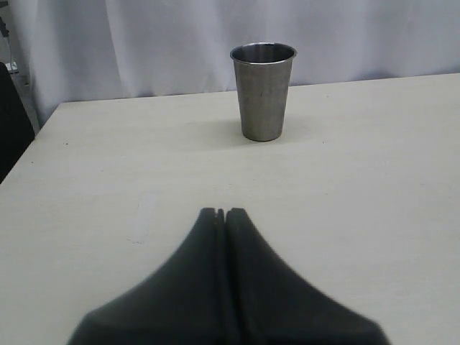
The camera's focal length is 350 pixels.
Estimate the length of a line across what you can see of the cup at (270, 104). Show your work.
Physical size ≈ 14.3 cm
Opposite edges: (261, 42), (276, 138)
Apparent size = √((276 - 261)² + (138 - 42)²) = 97 px
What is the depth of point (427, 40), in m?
0.67
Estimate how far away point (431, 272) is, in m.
0.31
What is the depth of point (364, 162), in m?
0.46
